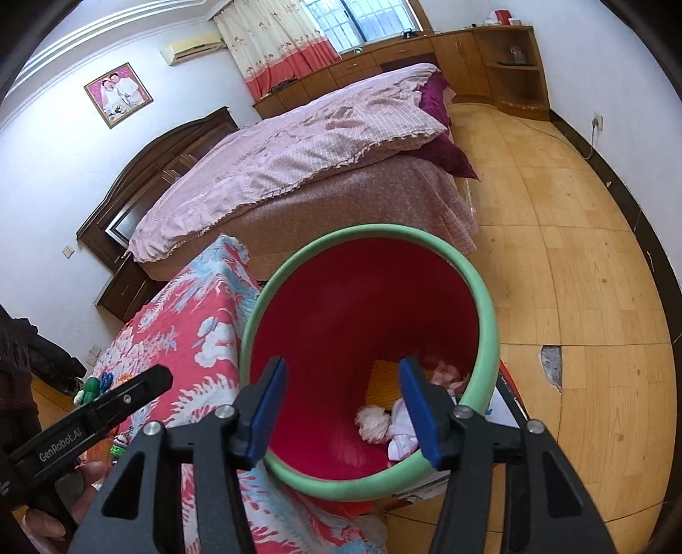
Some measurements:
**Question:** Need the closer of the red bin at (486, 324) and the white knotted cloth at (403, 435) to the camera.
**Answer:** the red bin

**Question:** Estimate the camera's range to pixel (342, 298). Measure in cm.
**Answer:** 31.7 cm

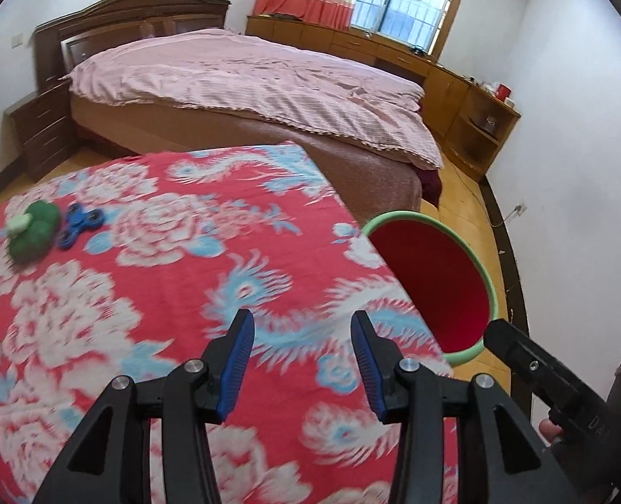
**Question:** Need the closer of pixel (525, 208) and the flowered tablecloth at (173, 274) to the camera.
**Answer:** the flowered tablecloth at (173, 274)

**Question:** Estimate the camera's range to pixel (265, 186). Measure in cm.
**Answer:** 33.3 cm

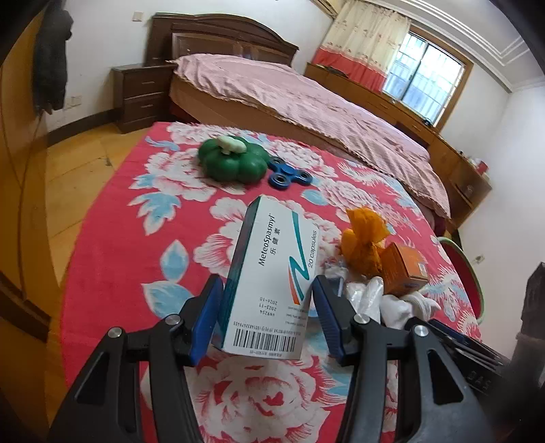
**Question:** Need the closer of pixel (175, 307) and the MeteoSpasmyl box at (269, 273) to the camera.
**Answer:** the MeteoSpasmyl box at (269, 273)

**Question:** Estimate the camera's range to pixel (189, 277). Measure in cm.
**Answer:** 15.2 cm

